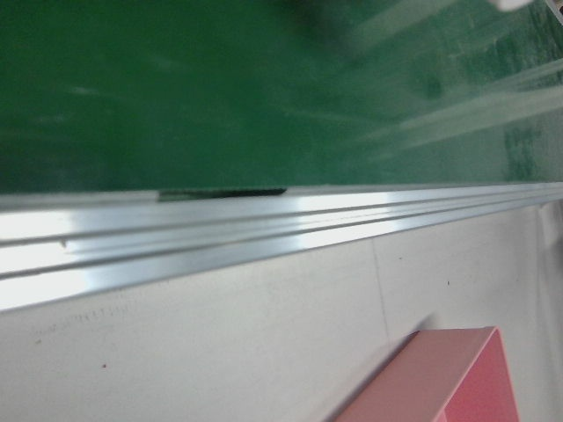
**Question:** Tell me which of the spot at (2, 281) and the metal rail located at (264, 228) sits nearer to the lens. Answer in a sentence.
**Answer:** Looking at the spot at (2, 281) and the metal rail located at (264, 228), the camera sits closer to the spot at (2, 281).

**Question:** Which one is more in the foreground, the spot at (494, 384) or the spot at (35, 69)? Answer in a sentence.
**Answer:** Between the spot at (494, 384) and the spot at (35, 69), the one that comes first in depth is the spot at (35, 69).

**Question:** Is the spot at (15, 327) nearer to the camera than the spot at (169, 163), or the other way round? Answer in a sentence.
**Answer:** Of the spot at (169, 163) and the spot at (15, 327), the camera is closer to the spot at (169, 163).

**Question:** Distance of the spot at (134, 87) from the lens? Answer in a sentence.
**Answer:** Measured from the camera, the spot at (134, 87) is 9.8 centimeters away.

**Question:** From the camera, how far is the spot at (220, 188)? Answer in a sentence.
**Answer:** From the viewpoint of this photo, the spot at (220, 188) is 11.2 centimeters away.

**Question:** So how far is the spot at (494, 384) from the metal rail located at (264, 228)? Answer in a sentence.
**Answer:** The Euclidean distance from the spot at (494, 384) to the metal rail located at (264, 228) measures 55.2 centimeters.

